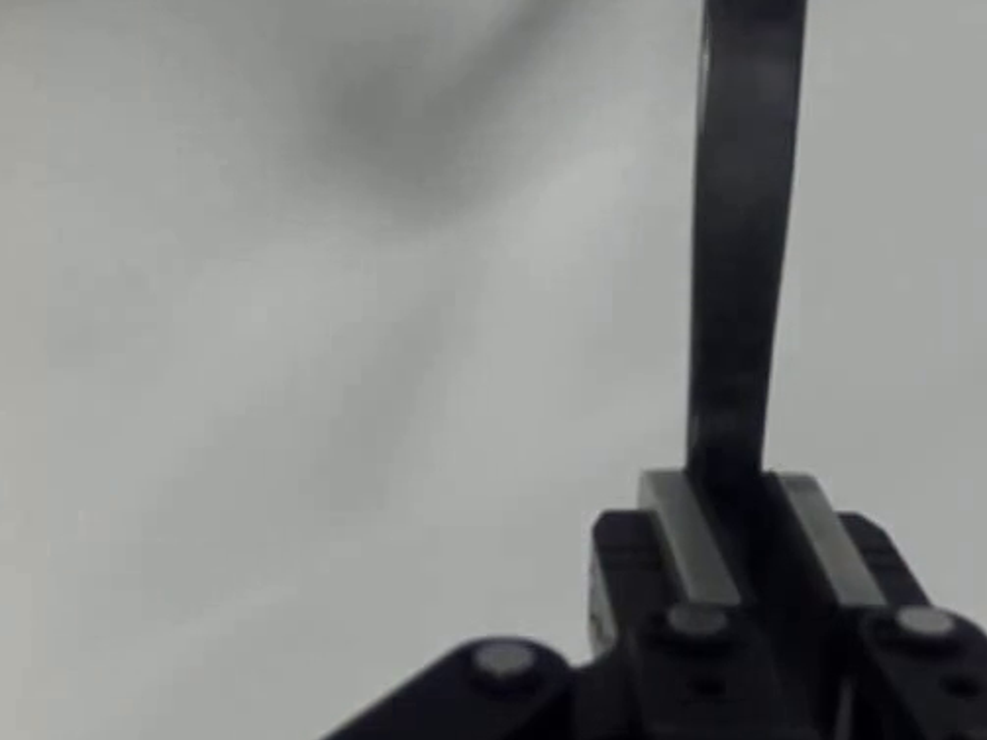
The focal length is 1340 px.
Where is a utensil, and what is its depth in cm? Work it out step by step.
Position in the image: (754, 89)
Opposite edges: (699, 95), (799, 103)
Size in pixels = √((799 − 699)² + (103 − 95)²) = 100 px
Actual size ≈ 1.1 cm
Distance from the camera = focal length × actual size / size in pixels = 1340 × 1.1 / 100 = 14.7 cm
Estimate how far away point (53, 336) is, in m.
0.169
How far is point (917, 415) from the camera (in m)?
0.245
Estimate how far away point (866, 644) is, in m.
0.124
